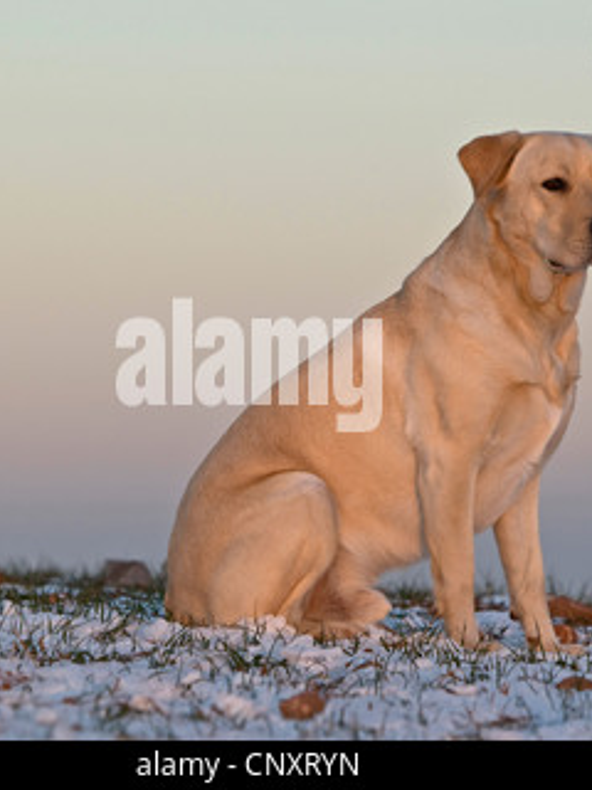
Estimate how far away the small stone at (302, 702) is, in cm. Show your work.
Endpoints: (281, 715), (326, 697)
Actual size ≈ 16.7 cm
Size in the image = √((326 − 281)² + (715 − 697)²) = 48 px
Focal length ≈ 1350 px
Distance from the camera = focal length × actual size / size in the image = 1350 × 16.7 / 48 = 469.7 cm
